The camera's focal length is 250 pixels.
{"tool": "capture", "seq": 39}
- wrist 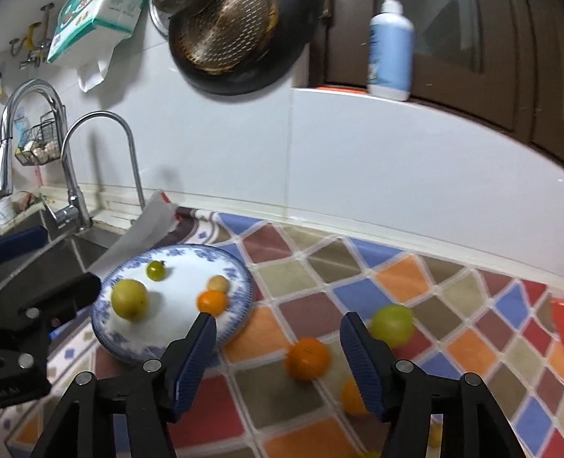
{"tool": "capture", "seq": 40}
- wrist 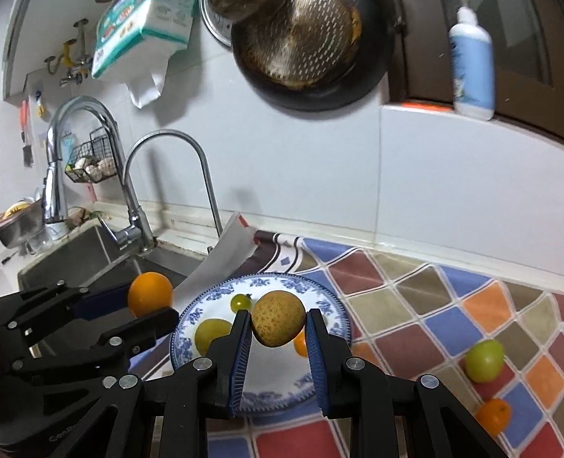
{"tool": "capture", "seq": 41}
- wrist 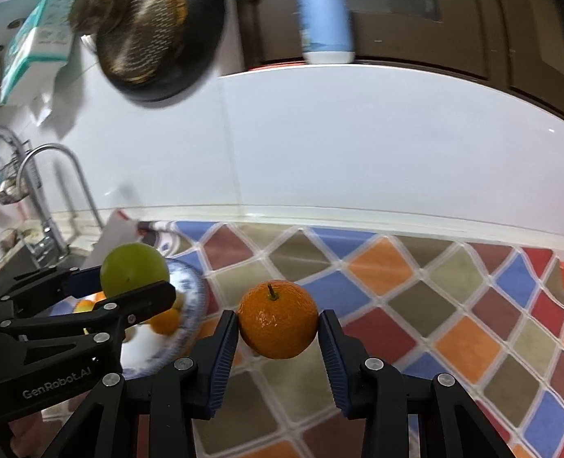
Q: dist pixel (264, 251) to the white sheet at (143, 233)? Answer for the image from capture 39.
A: 205 millimeters
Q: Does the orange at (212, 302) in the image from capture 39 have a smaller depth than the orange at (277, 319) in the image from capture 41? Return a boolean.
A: false
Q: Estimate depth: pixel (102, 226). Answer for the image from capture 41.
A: 341 millimeters
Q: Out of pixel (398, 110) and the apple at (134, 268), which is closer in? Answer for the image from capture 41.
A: the apple at (134, 268)
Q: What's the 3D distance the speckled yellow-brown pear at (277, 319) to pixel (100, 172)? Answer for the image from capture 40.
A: 705 millimeters
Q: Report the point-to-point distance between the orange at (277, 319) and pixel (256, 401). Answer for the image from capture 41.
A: 125 millimeters
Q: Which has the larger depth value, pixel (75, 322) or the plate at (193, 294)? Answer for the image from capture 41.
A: the plate at (193, 294)
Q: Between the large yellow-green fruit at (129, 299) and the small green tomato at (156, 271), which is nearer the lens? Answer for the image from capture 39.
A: the large yellow-green fruit
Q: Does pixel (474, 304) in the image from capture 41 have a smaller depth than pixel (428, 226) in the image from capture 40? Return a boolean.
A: true
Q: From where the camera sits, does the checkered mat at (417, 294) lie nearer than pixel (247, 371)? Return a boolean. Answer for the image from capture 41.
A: false
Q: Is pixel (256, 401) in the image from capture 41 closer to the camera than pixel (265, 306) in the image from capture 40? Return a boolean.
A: false
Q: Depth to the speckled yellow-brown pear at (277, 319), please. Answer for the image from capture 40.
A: 108 millimeters
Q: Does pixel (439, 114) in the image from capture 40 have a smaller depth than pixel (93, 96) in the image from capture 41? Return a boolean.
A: true
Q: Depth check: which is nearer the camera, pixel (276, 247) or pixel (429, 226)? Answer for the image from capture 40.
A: pixel (429, 226)
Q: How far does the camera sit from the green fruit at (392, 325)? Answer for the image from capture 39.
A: 226 millimeters
